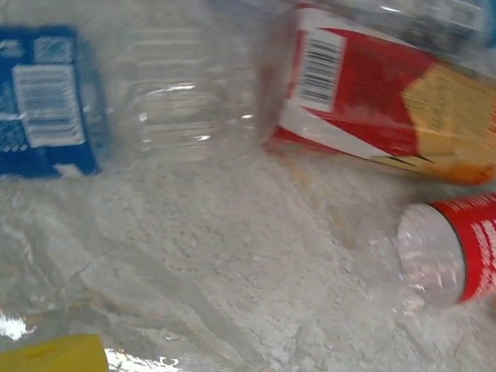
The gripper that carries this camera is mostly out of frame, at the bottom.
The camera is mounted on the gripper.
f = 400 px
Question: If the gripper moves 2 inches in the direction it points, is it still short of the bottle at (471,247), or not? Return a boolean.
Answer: True

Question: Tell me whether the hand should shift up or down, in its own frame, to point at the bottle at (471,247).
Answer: Down

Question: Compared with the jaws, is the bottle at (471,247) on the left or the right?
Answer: right

